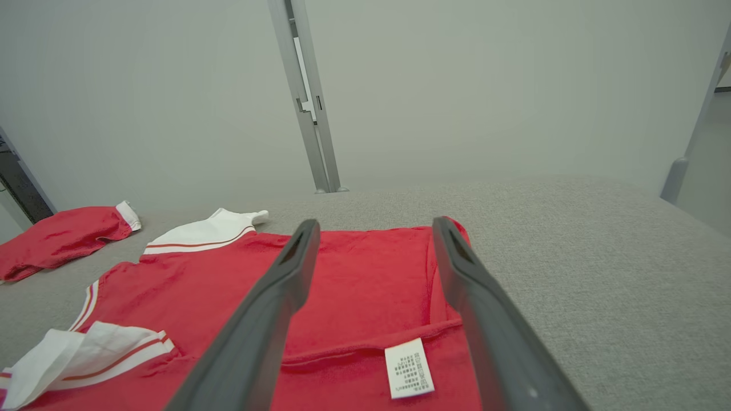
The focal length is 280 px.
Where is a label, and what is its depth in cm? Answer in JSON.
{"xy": [408, 367], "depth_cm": 17.5}
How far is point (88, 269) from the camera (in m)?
0.389
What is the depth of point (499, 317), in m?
0.067
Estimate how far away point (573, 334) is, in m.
0.212
